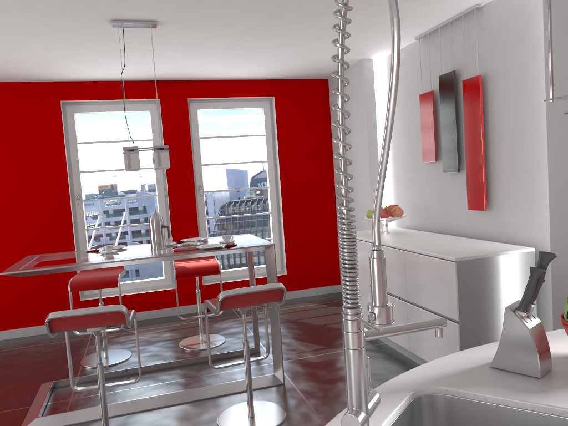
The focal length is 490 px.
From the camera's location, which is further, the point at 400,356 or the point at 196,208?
the point at 196,208

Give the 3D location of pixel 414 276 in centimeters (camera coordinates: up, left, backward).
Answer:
(-45, -93, -352)

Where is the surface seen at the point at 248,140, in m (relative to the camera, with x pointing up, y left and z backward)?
(0.86, 0.42, -5.79)

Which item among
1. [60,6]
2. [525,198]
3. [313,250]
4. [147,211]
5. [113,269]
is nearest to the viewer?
[60,6]

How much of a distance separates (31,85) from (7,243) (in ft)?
5.35

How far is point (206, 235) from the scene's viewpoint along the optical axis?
5.69 metres

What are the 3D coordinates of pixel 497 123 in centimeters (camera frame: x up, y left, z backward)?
(64, -154, -355)

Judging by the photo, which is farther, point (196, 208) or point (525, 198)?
point (196, 208)

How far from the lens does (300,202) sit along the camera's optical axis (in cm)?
589

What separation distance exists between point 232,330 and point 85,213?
6.77 ft

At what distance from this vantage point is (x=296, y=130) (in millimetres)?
5830

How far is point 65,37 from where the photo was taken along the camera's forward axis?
3.67 meters

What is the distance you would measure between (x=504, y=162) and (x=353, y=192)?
7.04ft

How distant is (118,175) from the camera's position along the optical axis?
17.7 feet

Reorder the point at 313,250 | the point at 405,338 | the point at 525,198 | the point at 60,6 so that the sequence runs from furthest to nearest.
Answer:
the point at 313,250 → the point at 405,338 → the point at 525,198 → the point at 60,6

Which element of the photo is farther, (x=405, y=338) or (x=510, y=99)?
(x=405, y=338)

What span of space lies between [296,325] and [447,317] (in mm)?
1915

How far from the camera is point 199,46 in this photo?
164 inches

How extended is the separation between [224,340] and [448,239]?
2155 mm

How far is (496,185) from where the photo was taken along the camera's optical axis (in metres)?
3.62

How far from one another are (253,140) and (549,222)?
11.4 ft

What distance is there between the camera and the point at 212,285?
5.63 m

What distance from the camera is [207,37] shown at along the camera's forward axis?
154 inches
